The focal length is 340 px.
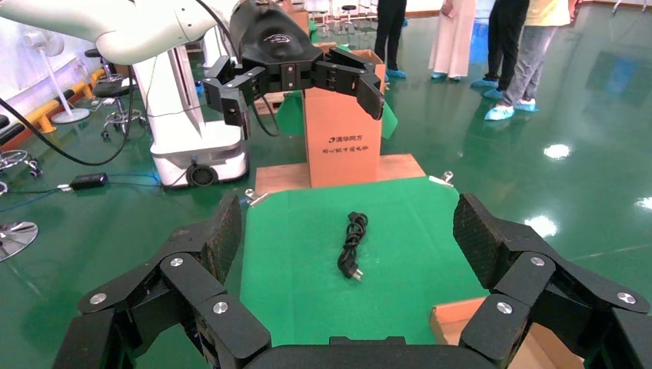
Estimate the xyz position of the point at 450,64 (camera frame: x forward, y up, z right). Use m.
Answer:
(3.275, 1.210, 1.204)

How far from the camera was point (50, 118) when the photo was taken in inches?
111.42

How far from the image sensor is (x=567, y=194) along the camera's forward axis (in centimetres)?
182.4

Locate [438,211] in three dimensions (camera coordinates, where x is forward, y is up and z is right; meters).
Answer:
(0.888, -0.060, 0.292)

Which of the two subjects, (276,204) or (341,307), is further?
(276,204)

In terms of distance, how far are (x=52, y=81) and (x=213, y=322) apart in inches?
148.33

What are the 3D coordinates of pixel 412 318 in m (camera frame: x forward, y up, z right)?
(0.625, -0.244, 0.158)

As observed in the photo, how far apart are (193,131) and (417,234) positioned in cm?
130.5

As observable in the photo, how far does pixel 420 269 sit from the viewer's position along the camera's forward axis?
725 mm

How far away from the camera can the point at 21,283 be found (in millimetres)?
1400

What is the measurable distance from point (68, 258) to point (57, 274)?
9.2 centimetres

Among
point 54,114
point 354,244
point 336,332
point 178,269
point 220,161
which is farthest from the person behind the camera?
point 54,114

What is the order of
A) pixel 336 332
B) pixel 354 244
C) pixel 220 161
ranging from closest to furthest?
pixel 336 332
pixel 354 244
pixel 220 161

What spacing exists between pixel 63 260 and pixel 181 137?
0.765 meters

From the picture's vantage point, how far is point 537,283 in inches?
3.54

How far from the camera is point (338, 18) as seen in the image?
472.1 cm

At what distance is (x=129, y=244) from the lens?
158.1 centimetres

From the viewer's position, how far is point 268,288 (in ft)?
2.278

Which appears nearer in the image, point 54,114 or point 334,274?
point 334,274

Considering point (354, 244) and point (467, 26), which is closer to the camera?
point (354, 244)

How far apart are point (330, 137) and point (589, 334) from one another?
132.8 centimetres

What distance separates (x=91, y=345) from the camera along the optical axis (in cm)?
7.2

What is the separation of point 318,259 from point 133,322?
68.2 cm
